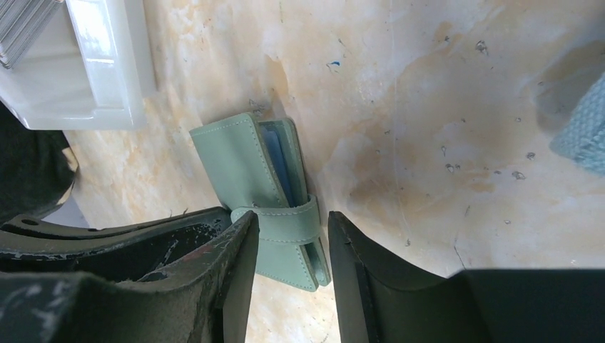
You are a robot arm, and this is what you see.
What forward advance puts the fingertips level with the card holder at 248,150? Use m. 0.029 m.
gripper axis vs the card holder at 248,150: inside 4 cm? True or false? True.
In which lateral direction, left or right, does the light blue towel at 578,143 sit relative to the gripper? Right.
